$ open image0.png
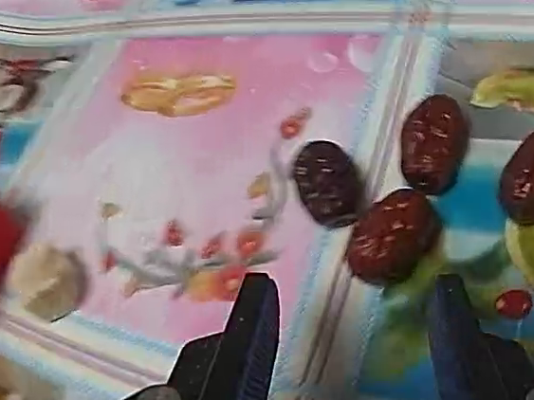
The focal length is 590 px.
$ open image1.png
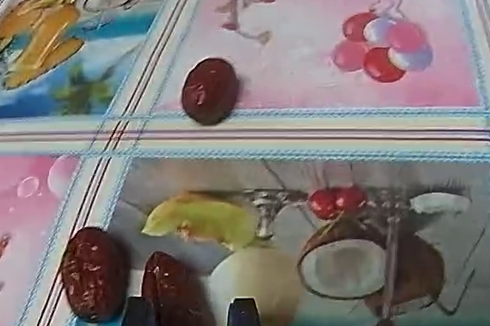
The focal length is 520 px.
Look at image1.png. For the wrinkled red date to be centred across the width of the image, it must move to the right.
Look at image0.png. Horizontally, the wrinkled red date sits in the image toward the right.
